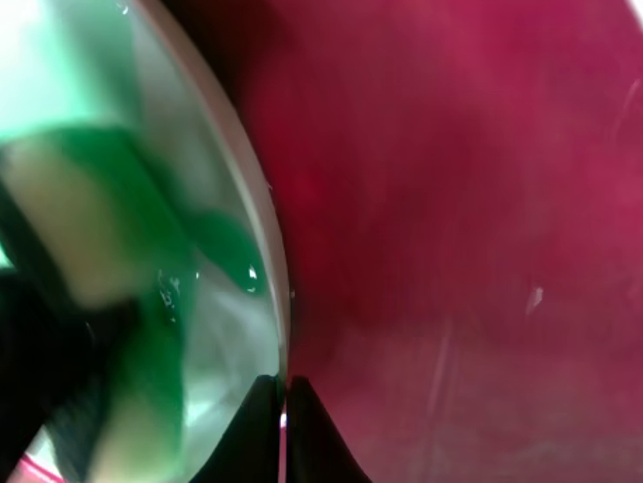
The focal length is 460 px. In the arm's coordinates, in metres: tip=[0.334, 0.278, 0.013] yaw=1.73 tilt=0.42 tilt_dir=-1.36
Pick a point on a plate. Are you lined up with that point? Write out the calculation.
Plate: at (174, 145)
Where the gripper would land: (315, 338)
Error right in the picture ≈ -0.034 m
Error up in the picture ≈ 0.045 m
Picture right, in the arm's axes = (cos(yaw), sin(yaw)) = (cos(1.73), sin(1.73)) = (-0.159, 0.987)
Picture up, in the arm's axes = (-sin(yaw), cos(yaw)) = (-0.987, -0.159)
Move = error right * picture right + error up * picture up = -0.034 * (-0.159, 0.987) + 0.045 * (-0.987, -0.159) = (-0.039, -0.041) m
New position = tip + move = (0.334, 0.278) + (-0.039, -0.041) = (0.295, 0.237) m
Length of the move = sqrt((-0.039)^2 + (-0.041)^2) = 0.057 m
Lined up (within 0.02 m)? 0.057 >= 0.02, so no
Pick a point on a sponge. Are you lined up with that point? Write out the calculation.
Sponge: at (68, 245)
Where the gripper would land: (315, 338)
Error right in the picture ≈ -0.050 m
Error up in the picture ≈ 0.026 m
Picture right, in the arm's axes = (cos(yaw), sin(yaw)) = (cos(1.73), sin(1.73)) = (-0.159, 0.987)
Picture up, in the arm's axes = (-sin(yaw), cos(yaw)) = (-0.987, -0.159)
Move = error right * picture right + error up * picture up = -0.050 * (-0.159, 0.987) + 0.026 * (-0.987, -0.159) = (-0.018, -0.053) m
New position = tip + move = (0.334, 0.278) + (-0.018, -0.053) = (0.316, 0.225) m
Length of the move = sqrt((-0.018)^2 + (-0.053)^2) = 0.056 m
Lined up (within 0.02 m)? 0.056 >= 0.02, so no
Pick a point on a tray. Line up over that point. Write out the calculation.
Tray: at (471, 230)
Where the gripper would land: (315, 338)
Error right in the picture ≈ 0.030 m
Error up in the picture ≈ 0.036 m
Picture right, in the arm's axes = (cos(yaw), sin(yaw)) = (cos(1.73), sin(1.73)) = (-0.159, 0.987)
Picture up, in the arm's axes = (-sin(yaw), cos(yaw)) = (-0.987, -0.159)
Move = error right * picture right + error up * picture up = 0.030 * (-0.159, 0.987) + 0.036 * (-0.987, -0.159) = (-0.040, 0.024) m
New position = tip + move = (0.334, 0.278) + (-0.040, 0.024) = (0.294, 0.302) m
Length of the move = sqrt((-0.040)^2 + 0.024^2) = 0.047 m
Lined up already (within 0.02 m)? 0.047 >= 0.02, so no
